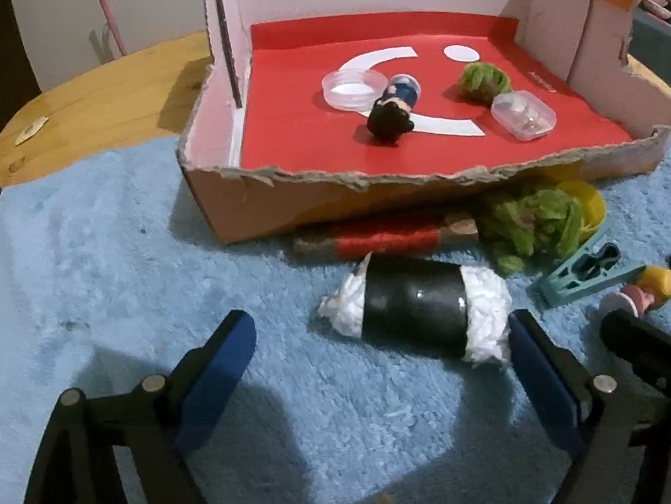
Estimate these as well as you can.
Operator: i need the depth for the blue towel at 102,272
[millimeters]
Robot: Roughly 120mm from the viewpoint.
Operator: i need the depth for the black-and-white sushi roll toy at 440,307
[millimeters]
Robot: Roughly 106mm from the viewpoint.
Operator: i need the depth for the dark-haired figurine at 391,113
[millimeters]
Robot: Roughly 160mm from the viewpoint.
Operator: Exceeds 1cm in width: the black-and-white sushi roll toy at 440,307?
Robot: Yep.
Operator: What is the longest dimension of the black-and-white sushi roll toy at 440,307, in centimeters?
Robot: close to 6.1cm
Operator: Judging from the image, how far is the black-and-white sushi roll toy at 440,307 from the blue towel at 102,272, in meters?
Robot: Close to 0.152m.
